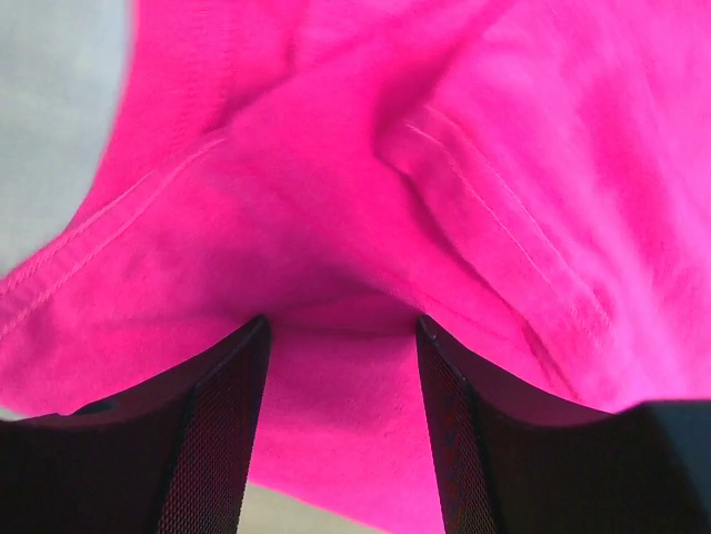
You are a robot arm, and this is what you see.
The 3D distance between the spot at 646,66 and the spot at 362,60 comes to 87 mm.
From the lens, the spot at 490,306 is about 150 mm away.
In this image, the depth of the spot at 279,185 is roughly 128 mm.
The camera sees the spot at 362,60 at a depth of 122 mm.
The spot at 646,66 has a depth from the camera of 131 mm.
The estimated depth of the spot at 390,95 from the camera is 126 mm.
